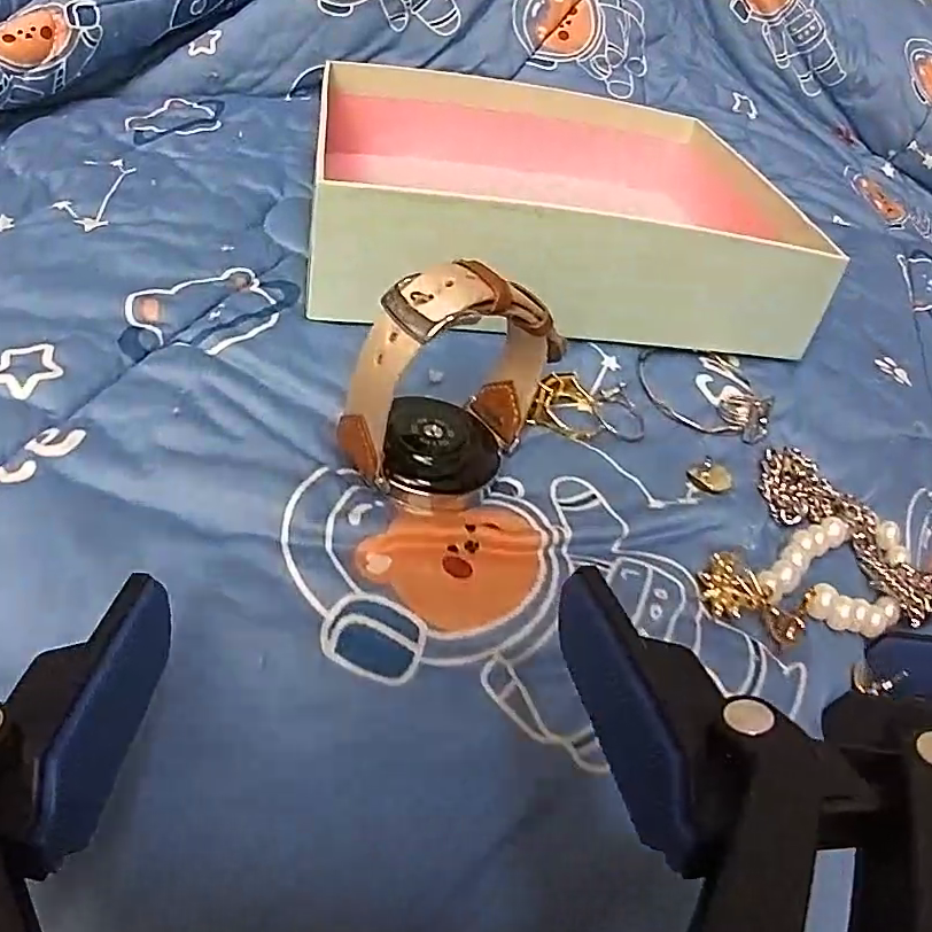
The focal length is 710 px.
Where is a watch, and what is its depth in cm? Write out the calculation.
Position in the image: (429, 452)
Edge pixels: (387, 492), (499, 273)
Size in pixels = sqrt((499 - 387)^2 + (492 - 273)^2) = 246 px
True size ≈ 6.0 cm
Depth = focal length * true size / size in pixels = 710 * 6.0 / 246 = 17.3 cm
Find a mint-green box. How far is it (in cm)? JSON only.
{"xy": [646, 234], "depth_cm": 21.0}
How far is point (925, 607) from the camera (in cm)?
16.0
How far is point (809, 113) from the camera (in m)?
0.454
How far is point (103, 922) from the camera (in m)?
0.085
